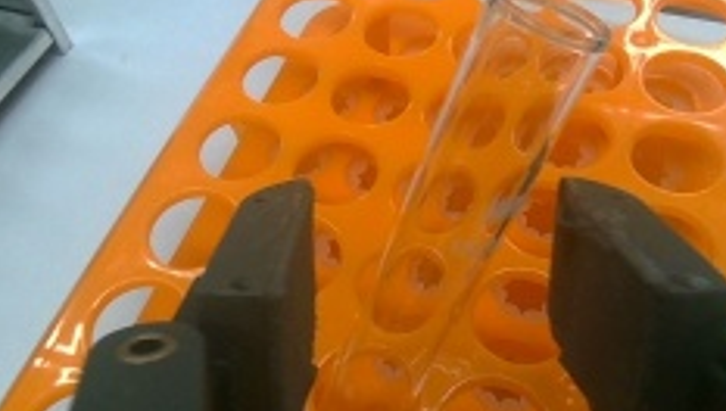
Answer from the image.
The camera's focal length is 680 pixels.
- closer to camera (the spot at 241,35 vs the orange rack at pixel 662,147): the orange rack at pixel 662,147
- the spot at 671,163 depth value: 0.141 m
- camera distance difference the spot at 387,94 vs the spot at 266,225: 0.072 m
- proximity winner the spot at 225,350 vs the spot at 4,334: the spot at 225,350
